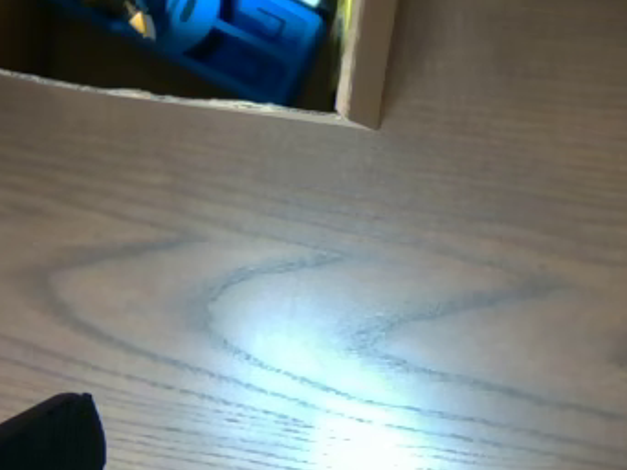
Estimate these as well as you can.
To center the blue case at [241, 33] on the tool axis, the gripper moves 2.7 inches to the left and 1.3 inches up.
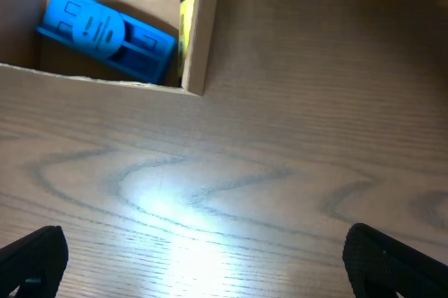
To center the cardboard box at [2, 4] on the tool axis, the gripper moves 7.2 inches to the left and 2.9 inches up.
